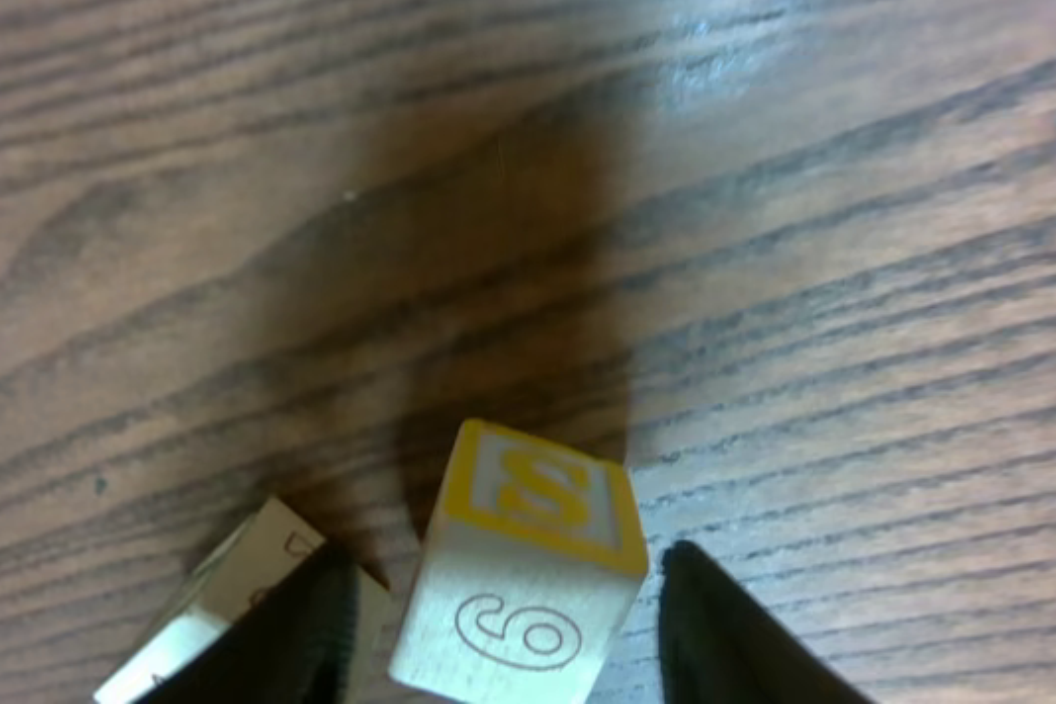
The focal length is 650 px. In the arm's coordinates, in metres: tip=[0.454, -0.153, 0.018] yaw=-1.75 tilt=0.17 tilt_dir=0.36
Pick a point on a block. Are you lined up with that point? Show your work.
Block: at (532, 558)
Where the gripper would land: (493, 576)
Gap right in the image ≈ 0.005 m
Gap up in the image ≈ 0.009 m
Image right, in the arm's axes = (cos(yaw), sin(yaw)) = (cos(-1.75), sin(-1.75)) = (-0.178, -0.984)
Image up, in the arm's axes = (-sin(yaw), cos(yaw)) = (0.984, -0.178)
Move = gap right × image right + gap up × image up = 0.005 × (-0.178, -0.984) + 0.009 × (0.984, -0.178) = (0.008, -0.007) m
Target = tip + move = (0.454, -0.153) + (0.008, -0.007) = (0.462, -0.160) m
Distance to move = √(0.008² + (-0.007)²) = 0.011 m
Lined up (within 0.02 m)? 0.011 < 0.02, so yes
